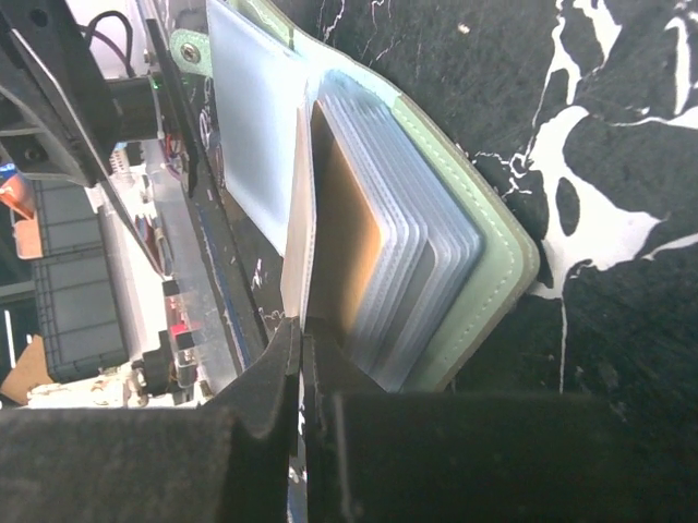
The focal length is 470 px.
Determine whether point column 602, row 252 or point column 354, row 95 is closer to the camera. point column 602, row 252
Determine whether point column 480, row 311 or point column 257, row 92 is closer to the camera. point column 480, row 311
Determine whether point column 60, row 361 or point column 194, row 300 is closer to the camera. point column 194, row 300
